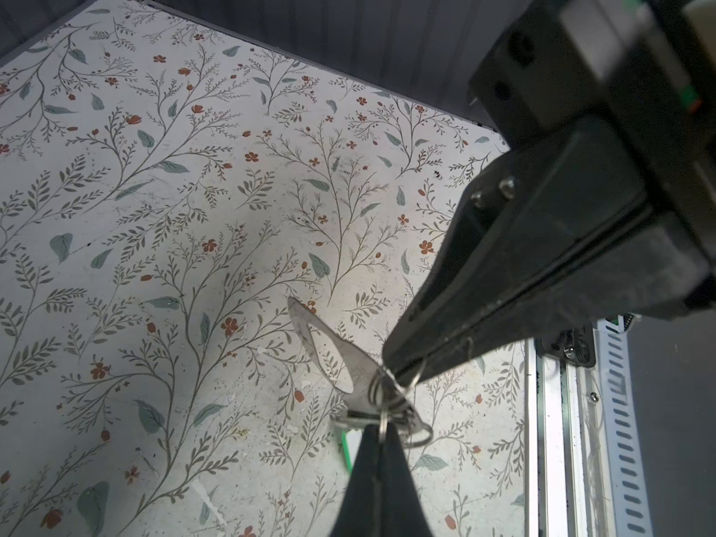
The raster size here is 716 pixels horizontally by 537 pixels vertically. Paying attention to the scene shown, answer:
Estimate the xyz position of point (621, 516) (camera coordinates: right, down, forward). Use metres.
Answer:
(0.257, 0.225, 0.274)

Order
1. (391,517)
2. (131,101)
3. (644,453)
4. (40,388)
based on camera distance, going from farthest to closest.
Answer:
(131,101) > (644,453) > (40,388) > (391,517)

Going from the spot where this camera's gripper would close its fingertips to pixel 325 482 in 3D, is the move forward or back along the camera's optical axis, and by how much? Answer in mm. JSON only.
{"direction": "forward", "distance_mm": 168}

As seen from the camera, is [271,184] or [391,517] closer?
[391,517]

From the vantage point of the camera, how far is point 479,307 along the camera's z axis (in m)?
0.08

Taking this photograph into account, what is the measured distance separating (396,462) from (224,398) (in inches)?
9.85

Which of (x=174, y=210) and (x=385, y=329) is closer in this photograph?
(x=385, y=329)

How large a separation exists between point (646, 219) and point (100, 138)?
50.7cm

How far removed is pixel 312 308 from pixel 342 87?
13.68 inches

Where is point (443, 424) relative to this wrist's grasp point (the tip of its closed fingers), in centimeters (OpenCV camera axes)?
(8.0, 9.3, 19.9)

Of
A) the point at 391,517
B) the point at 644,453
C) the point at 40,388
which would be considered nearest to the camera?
the point at 391,517

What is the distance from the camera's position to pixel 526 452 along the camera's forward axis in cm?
29.1

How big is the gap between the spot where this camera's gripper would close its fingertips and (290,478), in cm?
21.2

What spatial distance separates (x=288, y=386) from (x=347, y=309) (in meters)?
0.09

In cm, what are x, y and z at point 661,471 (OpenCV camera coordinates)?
(32.1, 20.1, 29.5)

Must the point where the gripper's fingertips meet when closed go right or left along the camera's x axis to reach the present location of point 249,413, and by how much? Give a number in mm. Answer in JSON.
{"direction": "left", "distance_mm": 101}

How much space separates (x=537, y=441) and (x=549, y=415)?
1.21 inches

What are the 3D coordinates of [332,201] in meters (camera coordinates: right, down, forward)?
(-0.031, -0.079, 0.388)

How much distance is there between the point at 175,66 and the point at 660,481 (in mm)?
764

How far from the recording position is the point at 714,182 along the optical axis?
0.211ft

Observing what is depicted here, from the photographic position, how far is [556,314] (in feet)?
0.24

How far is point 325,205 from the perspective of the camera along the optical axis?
0.38 m

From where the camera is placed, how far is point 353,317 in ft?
1.07

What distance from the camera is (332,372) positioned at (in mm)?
301

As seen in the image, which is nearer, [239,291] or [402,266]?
[239,291]

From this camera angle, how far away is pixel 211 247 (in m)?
0.34

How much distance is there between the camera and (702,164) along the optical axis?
0.205 feet
